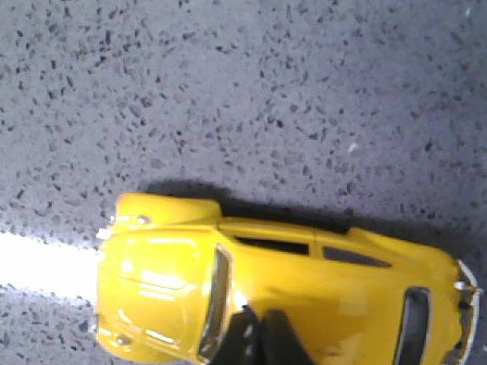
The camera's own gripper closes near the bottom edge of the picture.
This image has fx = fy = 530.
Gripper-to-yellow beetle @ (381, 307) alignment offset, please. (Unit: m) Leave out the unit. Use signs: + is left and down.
-0.028, -0.002

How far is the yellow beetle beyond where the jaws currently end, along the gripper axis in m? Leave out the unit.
0.014

